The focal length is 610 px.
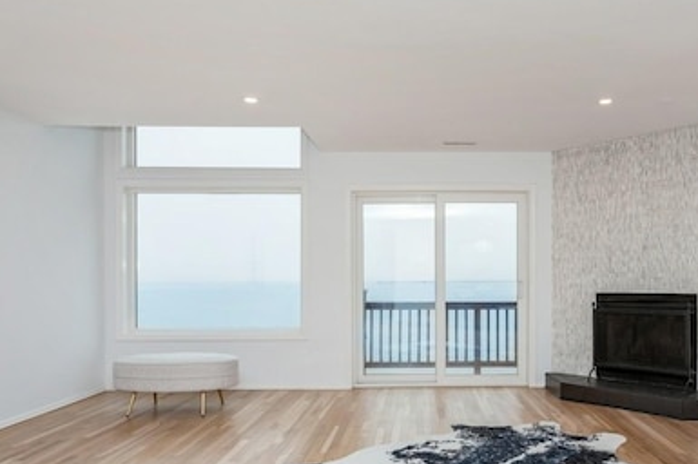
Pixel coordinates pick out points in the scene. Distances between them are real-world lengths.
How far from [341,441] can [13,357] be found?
272 centimetres

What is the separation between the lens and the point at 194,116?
514cm

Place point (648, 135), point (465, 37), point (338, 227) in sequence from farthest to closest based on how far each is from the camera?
1. point (338, 227)
2. point (648, 135)
3. point (465, 37)

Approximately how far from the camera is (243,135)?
6536mm

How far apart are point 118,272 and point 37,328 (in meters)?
1.15

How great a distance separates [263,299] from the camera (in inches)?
252

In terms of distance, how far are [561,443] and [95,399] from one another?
4272 millimetres

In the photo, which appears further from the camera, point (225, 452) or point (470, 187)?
point (470, 187)

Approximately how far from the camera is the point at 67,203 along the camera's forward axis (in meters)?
5.93

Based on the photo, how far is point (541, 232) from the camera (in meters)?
6.02

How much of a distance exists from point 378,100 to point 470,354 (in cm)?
298

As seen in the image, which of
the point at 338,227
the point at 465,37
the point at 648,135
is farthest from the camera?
the point at 338,227

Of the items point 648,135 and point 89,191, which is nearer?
point 648,135

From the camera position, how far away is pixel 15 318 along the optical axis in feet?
16.9

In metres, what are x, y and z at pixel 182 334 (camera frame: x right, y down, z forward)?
(-1.64, 1.04, 6.37)

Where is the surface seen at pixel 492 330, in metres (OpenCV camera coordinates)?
(1.49, 1.03, 6.14)

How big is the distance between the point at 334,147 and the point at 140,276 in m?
2.40

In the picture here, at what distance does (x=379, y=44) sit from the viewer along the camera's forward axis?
11.2 ft

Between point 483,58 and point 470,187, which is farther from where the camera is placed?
point 470,187

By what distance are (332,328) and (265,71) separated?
3.00m

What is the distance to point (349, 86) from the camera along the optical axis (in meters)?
4.15

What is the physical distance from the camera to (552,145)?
5.74 meters

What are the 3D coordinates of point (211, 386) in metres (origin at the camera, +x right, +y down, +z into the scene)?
(-1.11, 1.28, 5.13)
